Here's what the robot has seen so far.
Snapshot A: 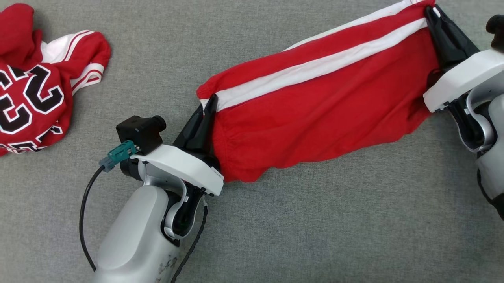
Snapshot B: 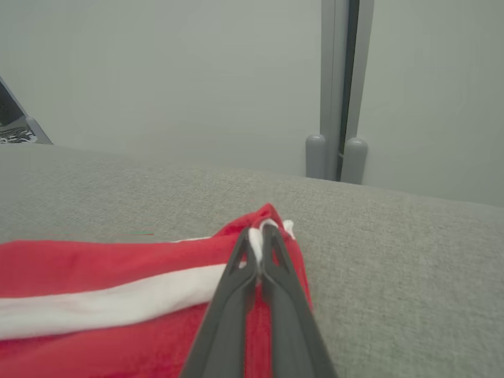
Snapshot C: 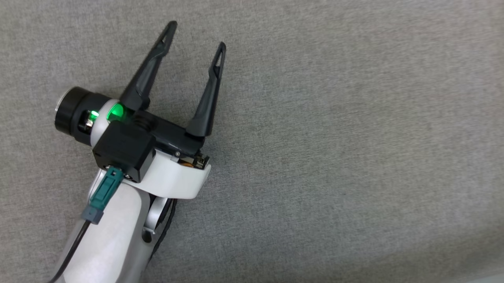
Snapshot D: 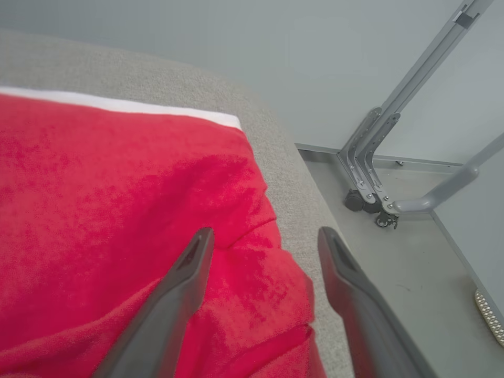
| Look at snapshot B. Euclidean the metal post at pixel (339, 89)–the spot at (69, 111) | 697mm |
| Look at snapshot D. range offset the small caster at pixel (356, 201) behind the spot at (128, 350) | 679mm |
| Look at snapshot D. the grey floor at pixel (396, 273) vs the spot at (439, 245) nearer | the grey floor at pixel (396, 273) |
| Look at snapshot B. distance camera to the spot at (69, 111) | 714mm |
